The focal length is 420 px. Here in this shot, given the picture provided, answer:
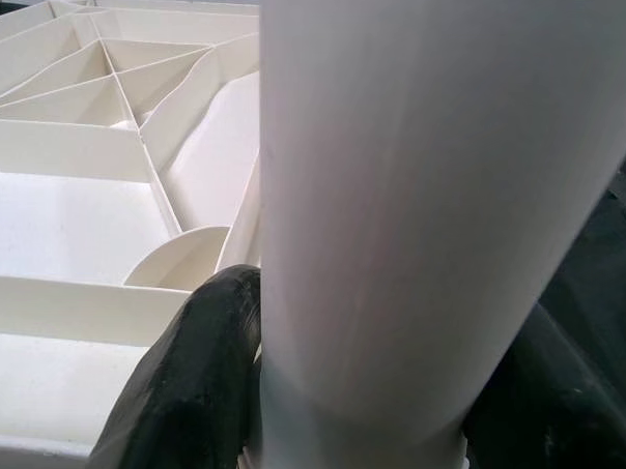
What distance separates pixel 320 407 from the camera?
6.1 centimetres

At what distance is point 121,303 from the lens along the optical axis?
13.6 centimetres

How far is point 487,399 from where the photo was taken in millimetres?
63

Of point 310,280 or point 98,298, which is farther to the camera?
point 98,298

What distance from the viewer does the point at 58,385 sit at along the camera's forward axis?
13.4cm

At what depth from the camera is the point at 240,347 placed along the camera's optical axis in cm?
6.5

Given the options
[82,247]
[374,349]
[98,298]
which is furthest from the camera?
[82,247]

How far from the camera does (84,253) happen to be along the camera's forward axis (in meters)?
0.191

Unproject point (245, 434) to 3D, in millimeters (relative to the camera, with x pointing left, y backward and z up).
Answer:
(11, -69, -33)

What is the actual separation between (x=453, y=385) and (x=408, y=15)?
4.6 centimetres

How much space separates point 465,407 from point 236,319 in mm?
38

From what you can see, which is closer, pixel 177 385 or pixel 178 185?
pixel 177 385

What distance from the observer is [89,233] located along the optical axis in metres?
0.202

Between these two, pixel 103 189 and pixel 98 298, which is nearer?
pixel 98 298

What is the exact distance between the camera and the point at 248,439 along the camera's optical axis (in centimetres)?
7.1

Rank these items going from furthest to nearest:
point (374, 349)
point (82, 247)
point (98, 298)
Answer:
1. point (82, 247)
2. point (98, 298)
3. point (374, 349)

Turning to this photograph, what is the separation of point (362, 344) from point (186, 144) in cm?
24.9

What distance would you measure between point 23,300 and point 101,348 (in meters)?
0.030

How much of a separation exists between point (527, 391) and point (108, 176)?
9.35 inches

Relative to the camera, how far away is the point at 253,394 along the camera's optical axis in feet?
0.229

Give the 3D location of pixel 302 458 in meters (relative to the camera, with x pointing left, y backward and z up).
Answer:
(0.002, -0.067, -0.036)

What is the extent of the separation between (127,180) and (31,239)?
0.059 meters

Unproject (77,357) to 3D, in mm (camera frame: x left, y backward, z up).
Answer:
(81, -142, -42)
